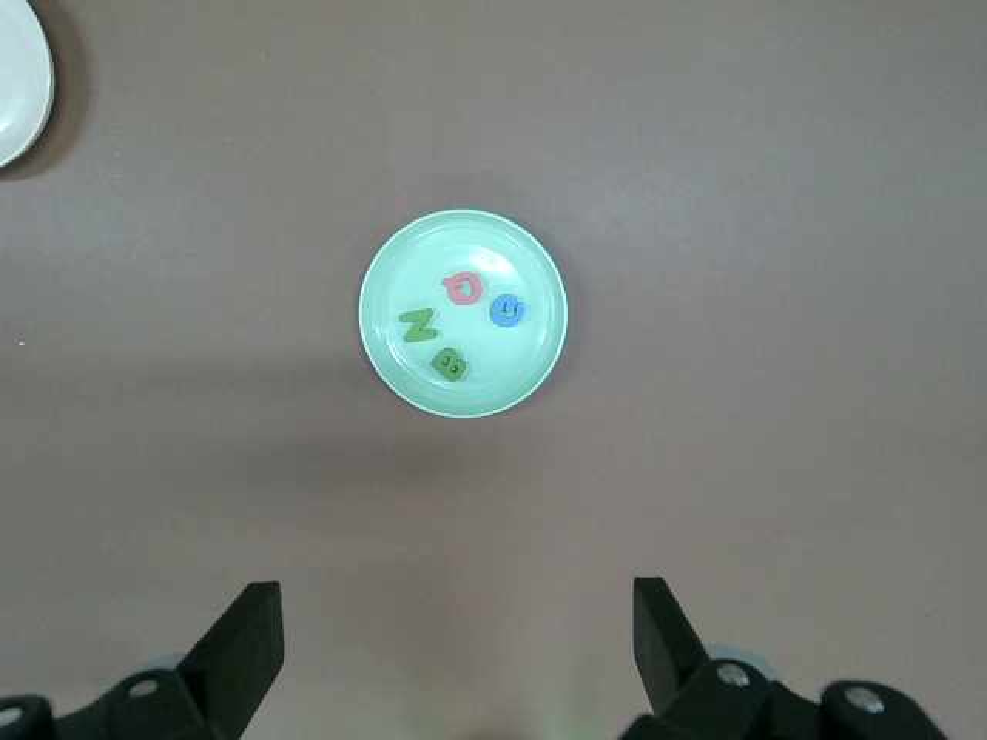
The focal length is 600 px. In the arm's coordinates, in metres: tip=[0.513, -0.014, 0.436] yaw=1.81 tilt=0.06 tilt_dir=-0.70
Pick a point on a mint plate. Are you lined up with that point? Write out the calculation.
Mint plate: pixel (515, 375)
Going straight down, the gripper lands at: (502, 367)
Error right in the picture ~ 0.014 m
Error up in the picture ~ -0.007 m
Picture right, in the arm's axes = (cos(yaw), sin(yaw)) = (cos(1.81), sin(1.81)) = (-0.237, 0.972)
Picture up, in the arm's axes = (-sin(yaw), cos(yaw)) = (-0.972, -0.237)
Move = error right * picture right + error up * picture up = 0.014 * (-0.237, 0.972) + (-0.007) * (-0.972, -0.237) = (0.003, 0.015) m
Goal = tip + move = (0.513, -0.014) + (0.003, 0.015) = (0.516, 0.001) m
Length of the move = sqrt(0.003**2 + 0.015**2) = 0.015 m
Lined up (within 0.02 m)? 0.015 < 0.02, so yes
